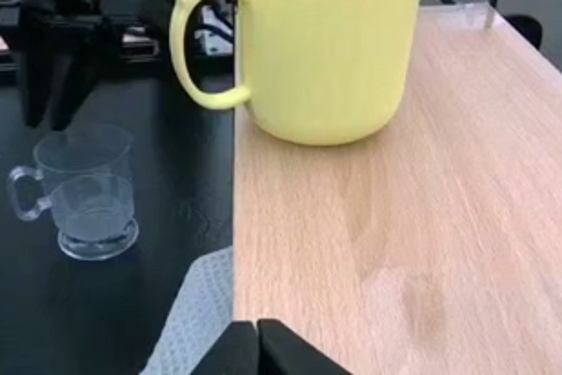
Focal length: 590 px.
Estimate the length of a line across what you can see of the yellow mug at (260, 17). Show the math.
Real size ≈ 10.8 cm
Edge pixels: (177, 2), (410, 44)
Size in pixels = √((410 - 177)² + (44 - 2)²) = 237 px
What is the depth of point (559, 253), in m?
0.225
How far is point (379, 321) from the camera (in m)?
0.202
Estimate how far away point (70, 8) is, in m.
0.424
